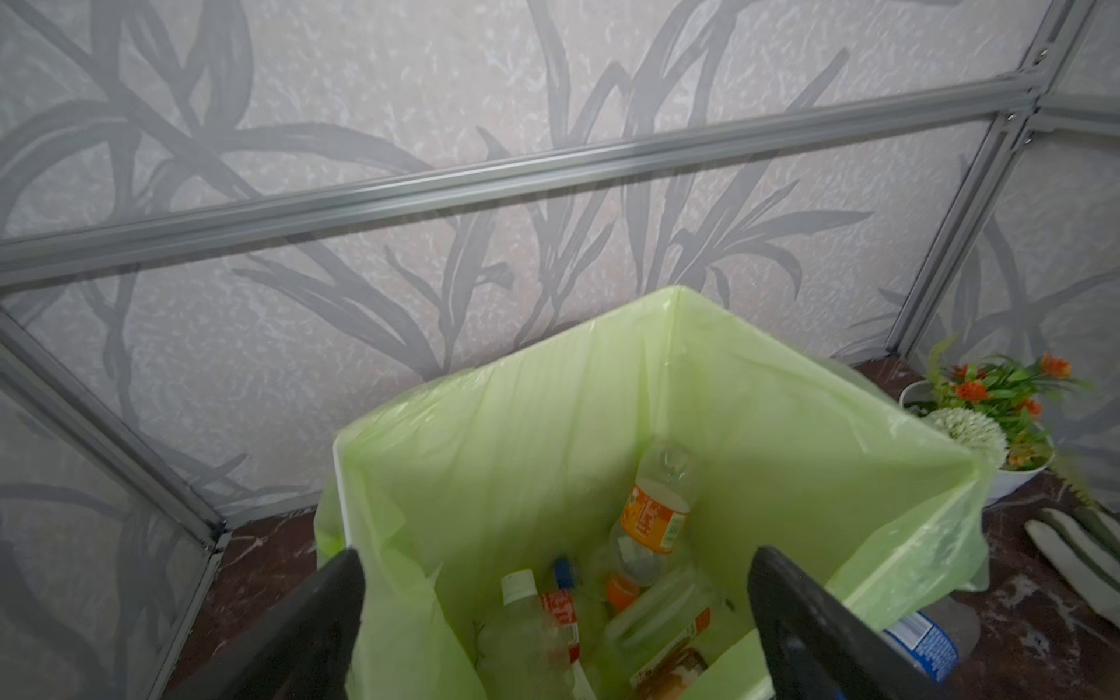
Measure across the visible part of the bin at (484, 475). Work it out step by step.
True size ~ 32.5 cm
Edge pixels: (316, 539), (933, 430)
Size in the image = sqrt((933 - 316)**2 + (539 - 430)**2) = 627 px
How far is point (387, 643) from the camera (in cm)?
16.6
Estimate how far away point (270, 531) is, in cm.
55.5
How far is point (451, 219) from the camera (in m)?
0.447
